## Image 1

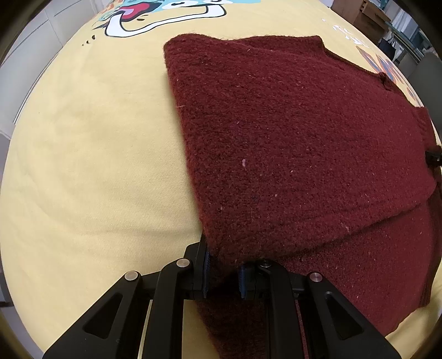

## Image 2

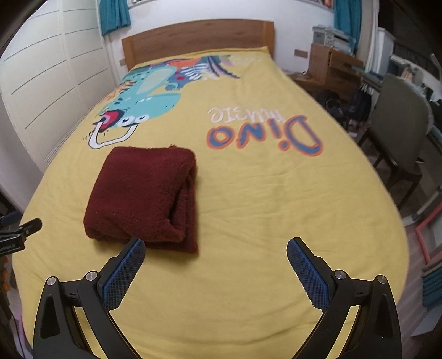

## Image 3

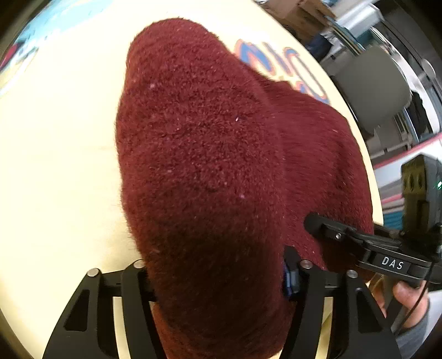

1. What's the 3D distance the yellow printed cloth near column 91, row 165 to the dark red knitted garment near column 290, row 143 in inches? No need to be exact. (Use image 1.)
5
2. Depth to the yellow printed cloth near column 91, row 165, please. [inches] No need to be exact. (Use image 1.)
4
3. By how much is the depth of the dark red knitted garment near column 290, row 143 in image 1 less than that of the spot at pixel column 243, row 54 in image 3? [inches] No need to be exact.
5
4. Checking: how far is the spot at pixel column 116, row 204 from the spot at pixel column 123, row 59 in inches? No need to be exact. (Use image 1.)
6
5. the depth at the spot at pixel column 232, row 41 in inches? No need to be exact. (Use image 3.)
8
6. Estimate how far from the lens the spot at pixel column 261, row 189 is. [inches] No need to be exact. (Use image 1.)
3
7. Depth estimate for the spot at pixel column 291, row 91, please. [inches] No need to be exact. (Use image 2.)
30
